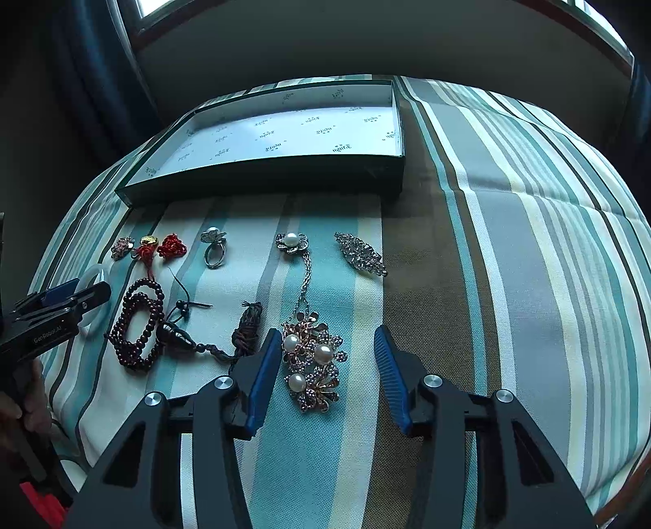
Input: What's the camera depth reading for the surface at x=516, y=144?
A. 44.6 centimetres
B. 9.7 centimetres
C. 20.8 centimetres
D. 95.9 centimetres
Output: C.
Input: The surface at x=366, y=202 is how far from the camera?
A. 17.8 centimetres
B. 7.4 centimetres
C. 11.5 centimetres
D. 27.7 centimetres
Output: A.
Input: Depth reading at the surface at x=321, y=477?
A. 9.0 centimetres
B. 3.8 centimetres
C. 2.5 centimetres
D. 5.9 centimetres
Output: A.
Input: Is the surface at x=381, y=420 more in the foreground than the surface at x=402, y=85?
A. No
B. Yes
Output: B.
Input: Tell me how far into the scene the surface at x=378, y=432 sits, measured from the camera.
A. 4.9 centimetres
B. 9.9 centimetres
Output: B.
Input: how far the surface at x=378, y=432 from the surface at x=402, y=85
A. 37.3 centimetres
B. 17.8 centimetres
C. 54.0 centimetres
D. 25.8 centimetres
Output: C.
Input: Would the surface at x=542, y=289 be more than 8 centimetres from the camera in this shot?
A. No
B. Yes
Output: B.
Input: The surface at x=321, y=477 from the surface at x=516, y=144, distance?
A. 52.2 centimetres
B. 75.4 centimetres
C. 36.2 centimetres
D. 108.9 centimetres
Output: C.
